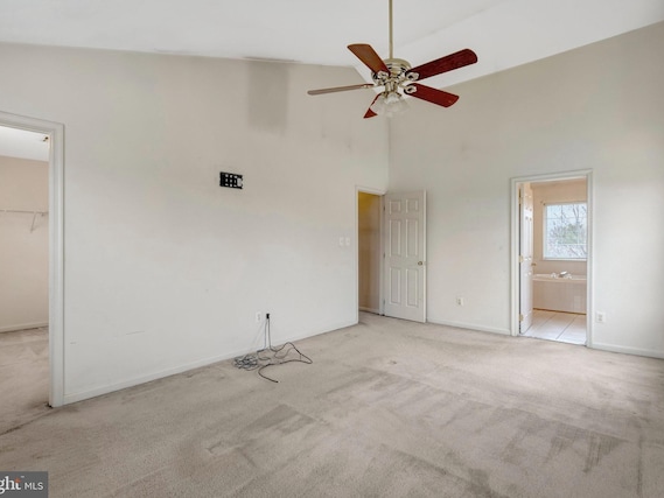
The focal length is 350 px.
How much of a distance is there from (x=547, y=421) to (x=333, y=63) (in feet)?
14.5

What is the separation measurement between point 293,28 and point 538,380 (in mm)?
3914

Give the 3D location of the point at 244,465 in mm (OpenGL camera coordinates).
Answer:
(-477, -1188, -1912)

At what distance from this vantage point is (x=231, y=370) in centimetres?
334

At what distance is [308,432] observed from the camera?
2.24 metres

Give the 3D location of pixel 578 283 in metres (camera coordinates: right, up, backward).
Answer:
(4.18, -0.59, -5.78)

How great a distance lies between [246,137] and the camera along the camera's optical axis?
3773 millimetres

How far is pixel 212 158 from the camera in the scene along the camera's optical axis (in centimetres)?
349

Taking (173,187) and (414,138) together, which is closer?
(173,187)

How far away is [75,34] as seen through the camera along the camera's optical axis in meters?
2.49

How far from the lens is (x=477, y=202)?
4719 mm

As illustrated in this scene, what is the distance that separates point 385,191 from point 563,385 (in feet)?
11.8

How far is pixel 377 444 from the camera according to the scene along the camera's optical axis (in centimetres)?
208

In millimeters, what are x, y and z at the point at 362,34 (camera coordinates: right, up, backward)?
(318, 2229, -3592)

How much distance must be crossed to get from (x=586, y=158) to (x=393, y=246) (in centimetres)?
272

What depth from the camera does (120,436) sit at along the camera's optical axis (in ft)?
7.28

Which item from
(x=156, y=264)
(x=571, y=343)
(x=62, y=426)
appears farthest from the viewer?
(x=571, y=343)

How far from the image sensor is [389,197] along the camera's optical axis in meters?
5.56

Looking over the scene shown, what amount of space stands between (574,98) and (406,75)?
292 cm

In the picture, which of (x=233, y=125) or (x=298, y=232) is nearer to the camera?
(x=233, y=125)

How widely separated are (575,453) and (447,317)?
121 inches

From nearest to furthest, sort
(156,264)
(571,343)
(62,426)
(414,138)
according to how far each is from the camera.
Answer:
(62,426), (156,264), (571,343), (414,138)

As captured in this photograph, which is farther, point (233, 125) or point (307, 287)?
point (307, 287)
